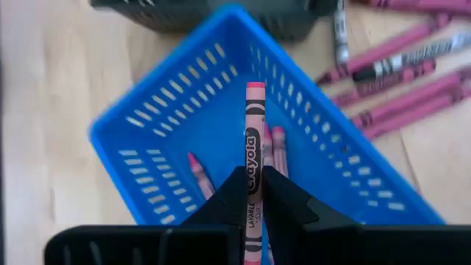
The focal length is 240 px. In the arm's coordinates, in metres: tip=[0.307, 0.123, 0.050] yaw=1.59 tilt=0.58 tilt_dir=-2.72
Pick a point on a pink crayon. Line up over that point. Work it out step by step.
Pink crayon: pixel (253, 140)
Going straight down, the gripper lands at: (271, 175)
Error right in the image: about -0.001 m
Error up in the image: about 0.014 m
Image right, in the arm's axes = (cos(yaw), sin(yaw)) = (cos(1.59), sin(1.59)) = (-0.019, 1.000)
Image up, in the arm's axes = (-sin(yaw), cos(yaw)) = (-1.000, -0.019)
Move = error right * image right + error up * image up = -0.001 * (-0.019, 1.000) + 0.014 * (-1.000, -0.019) = (-0.014, -0.001) m
Goal = tip + move = (0.307, 0.123) + (-0.014, -0.001) = (0.293, 0.122) m
Distance to move = sqrt((-0.014)^2 + (-0.001)^2) = 0.014 m
Lined up before the move (within 0.02 m)? 0.014 < 0.02, so yes
